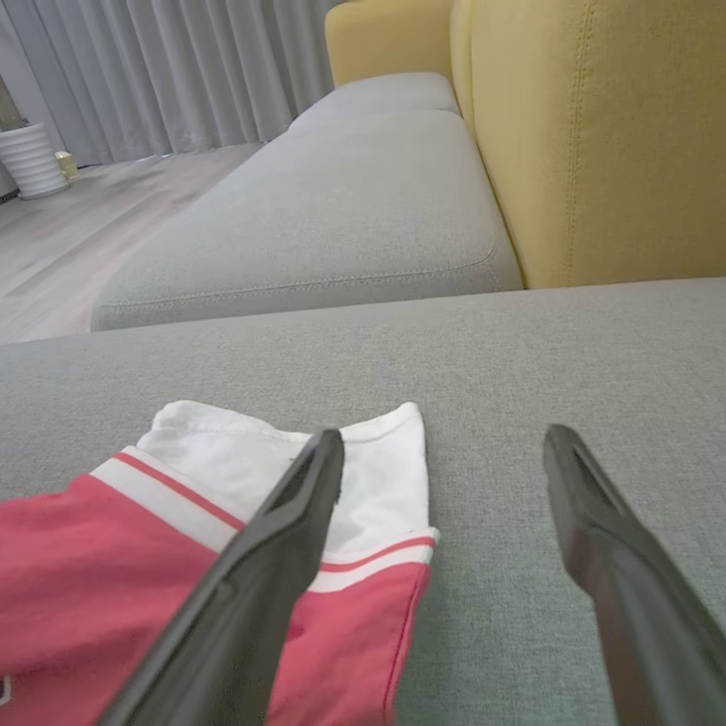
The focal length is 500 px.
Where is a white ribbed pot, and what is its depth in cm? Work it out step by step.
Location: (20, 144)
Edge pixels: (7, 169), (53, 150)
Size in pixels = sqrt((53 - 7)^2 + (169 - 150)^2) = 50 px
Physical size: about 27.2 cm
Distance from the camera = focal length * physical size / size in pixels = 500 * 27.2 / 50 = 272.0 cm
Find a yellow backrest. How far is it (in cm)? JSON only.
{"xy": [671, 114], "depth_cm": 43.3}
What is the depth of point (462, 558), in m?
0.22
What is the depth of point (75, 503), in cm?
17.9
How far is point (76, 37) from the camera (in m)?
3.04
